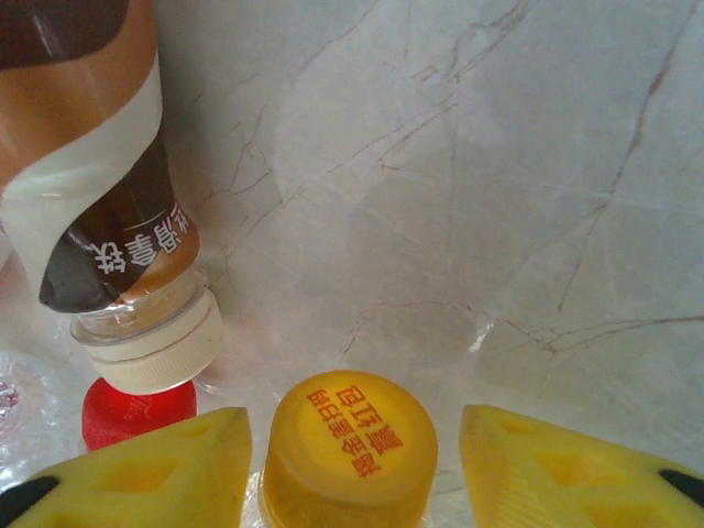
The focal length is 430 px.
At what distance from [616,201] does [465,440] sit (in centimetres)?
5.4

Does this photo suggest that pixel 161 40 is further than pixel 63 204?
Yes

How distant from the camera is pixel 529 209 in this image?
0.079 meters

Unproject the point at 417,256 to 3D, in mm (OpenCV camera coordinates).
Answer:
(15, -2, 91)

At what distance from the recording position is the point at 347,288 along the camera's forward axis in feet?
0.334

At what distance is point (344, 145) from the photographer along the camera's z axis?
88 millimetres

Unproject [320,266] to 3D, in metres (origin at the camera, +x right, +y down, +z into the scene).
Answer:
(-0.006, 0.000, 0.102)

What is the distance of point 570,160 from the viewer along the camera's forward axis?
73 millimetres

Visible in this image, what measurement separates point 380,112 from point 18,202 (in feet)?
0.215

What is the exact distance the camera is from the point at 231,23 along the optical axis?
86 mm

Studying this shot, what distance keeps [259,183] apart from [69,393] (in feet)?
0.482

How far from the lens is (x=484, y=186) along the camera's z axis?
0.263ft

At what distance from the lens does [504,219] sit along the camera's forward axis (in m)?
0.081

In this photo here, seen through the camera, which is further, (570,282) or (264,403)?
(264,403)

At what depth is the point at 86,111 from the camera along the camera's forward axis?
0.229ft

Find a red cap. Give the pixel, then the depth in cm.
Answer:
(138,414), 11.4 cm

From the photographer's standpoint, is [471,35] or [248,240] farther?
[248,240]
